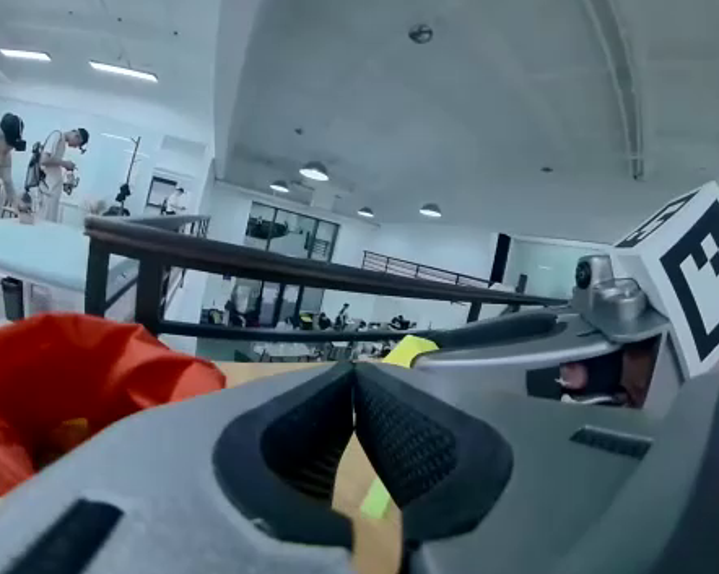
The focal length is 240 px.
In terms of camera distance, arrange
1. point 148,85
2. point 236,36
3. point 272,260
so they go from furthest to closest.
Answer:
point 148,85
point 236,36
point 272,260

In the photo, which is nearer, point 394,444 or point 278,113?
point 394,444

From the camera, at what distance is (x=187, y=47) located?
6.849 feet

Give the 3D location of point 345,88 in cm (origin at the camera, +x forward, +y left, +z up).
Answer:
(279.6, 18.2, 280.7)

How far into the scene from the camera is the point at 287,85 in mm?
2833

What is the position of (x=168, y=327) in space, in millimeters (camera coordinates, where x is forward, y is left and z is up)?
(562, 504, -126)

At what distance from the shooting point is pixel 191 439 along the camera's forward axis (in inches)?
2.11

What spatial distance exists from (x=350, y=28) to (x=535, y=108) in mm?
2613

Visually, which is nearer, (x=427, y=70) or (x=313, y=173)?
(x=427, y=70)

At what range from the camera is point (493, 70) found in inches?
77.21

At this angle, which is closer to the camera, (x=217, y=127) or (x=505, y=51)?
(x=505, y=51)

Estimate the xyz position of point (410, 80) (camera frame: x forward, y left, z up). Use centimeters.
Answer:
(244.3, -69.3, 261.5)

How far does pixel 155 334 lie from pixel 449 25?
3.177m

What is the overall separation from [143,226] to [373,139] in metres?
4.459

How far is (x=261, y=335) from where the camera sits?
709 millimetres

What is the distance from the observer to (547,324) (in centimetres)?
14.8

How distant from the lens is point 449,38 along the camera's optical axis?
5.475 ft

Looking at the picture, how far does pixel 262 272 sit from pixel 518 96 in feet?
12.046

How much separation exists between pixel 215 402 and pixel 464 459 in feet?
0.243

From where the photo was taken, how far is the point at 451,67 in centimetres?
208.5

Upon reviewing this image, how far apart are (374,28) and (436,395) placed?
125.32 inches

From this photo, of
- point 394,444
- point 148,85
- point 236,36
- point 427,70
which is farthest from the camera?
point 148,85

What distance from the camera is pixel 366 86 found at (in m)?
2.709
